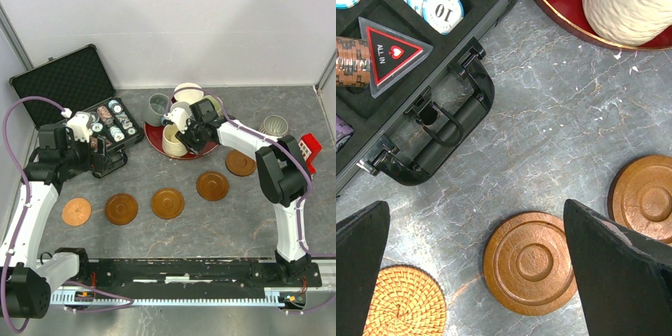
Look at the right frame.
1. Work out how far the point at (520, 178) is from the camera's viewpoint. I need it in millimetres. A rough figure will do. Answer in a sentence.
I'd estimate 332 mm.
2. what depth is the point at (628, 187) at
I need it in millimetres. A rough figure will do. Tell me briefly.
345 mm, roughly.
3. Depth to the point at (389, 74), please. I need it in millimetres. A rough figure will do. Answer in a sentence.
Its depth is about 262 mm.
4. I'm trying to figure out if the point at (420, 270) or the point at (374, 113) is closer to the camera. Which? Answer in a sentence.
The point at (374, 113) is closer.
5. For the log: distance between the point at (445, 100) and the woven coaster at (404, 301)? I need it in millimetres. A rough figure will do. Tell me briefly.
Just about 212 mm.
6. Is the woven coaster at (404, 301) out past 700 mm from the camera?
no
